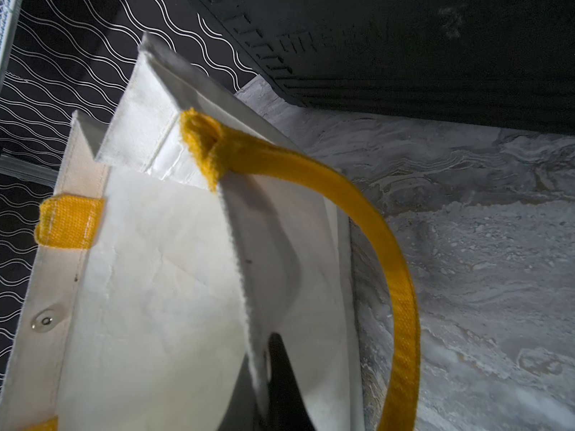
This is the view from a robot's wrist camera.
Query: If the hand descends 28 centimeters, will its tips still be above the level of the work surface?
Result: no
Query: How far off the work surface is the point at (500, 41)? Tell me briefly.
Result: Its height is 10.4 centimeters.
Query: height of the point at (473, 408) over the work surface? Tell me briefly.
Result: Its height is 0.0 centimeters.
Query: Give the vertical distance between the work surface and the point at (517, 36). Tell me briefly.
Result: Its height is 10.7 centimeters.
